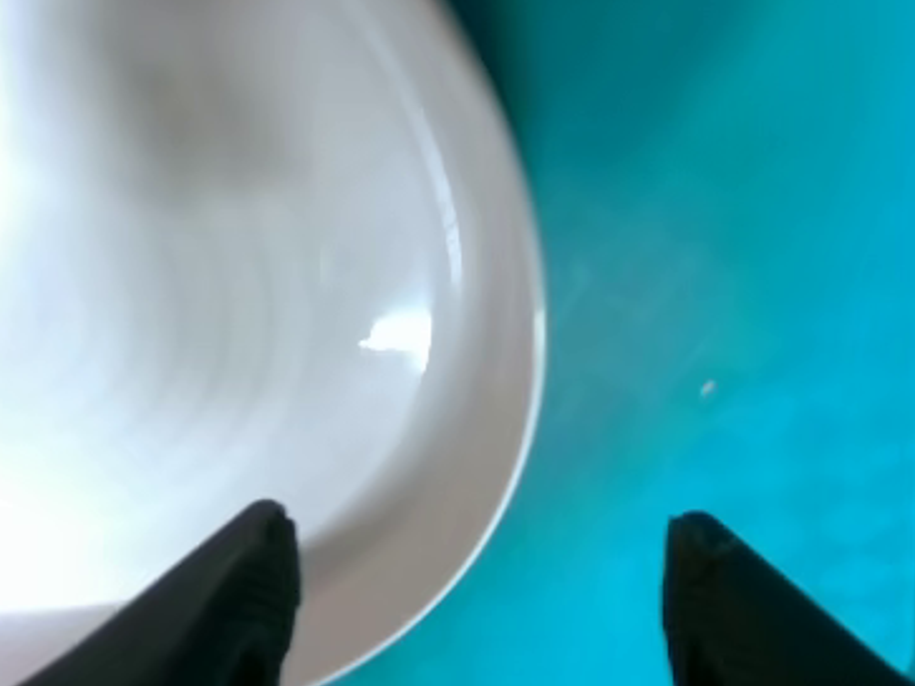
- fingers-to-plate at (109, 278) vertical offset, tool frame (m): up 0.01
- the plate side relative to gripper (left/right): left
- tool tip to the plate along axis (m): 0.04
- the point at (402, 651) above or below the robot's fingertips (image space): below
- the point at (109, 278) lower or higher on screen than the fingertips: higher
